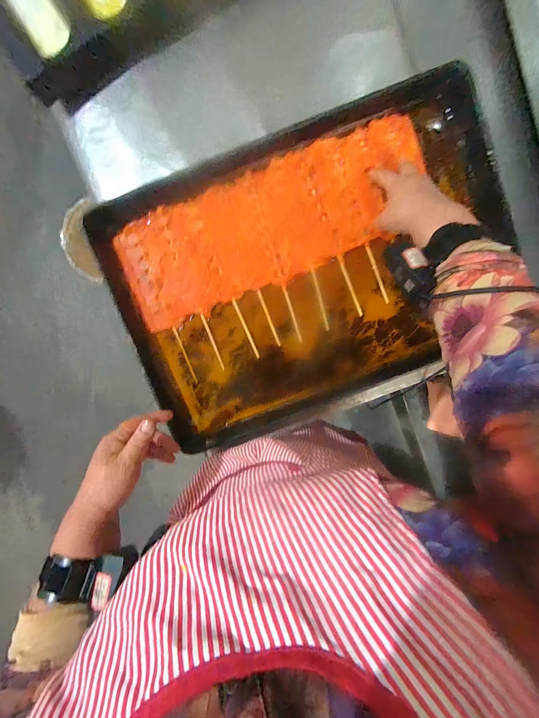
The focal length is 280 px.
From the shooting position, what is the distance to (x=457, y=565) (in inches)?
6.33

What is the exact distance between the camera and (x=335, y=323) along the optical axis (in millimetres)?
486

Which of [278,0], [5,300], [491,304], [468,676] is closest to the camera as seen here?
[468,676]

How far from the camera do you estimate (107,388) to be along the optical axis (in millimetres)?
1381

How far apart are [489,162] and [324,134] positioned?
24.7 cm

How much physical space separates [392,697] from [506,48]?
2.590 feet

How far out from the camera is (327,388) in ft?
1.616

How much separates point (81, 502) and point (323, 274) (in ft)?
1.455

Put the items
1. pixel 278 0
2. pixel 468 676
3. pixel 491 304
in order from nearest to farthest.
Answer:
pixel 468 676 < pixel 491 304 < pixel 278 0

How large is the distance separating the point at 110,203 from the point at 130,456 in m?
0.385

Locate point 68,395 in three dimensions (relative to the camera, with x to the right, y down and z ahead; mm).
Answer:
(-981, 180, 1393)

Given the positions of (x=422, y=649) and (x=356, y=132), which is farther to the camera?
(x=356, y=132)

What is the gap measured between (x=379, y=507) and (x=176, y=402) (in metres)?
0.375

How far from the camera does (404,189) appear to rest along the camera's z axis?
37.5 cm

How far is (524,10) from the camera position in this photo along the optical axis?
1.380ft

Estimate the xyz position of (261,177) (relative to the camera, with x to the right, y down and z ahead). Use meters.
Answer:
(-0.013, -0.283, 0.443)

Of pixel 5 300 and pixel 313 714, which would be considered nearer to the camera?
pixel 313 714

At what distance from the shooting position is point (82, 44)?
409mm

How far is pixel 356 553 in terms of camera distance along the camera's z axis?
187mm

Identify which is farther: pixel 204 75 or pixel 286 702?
pixel 204 75

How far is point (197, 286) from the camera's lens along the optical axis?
1.527ft

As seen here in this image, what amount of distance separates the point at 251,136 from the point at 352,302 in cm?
30.8

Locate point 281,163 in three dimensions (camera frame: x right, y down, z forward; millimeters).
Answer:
(18, -301, 439)
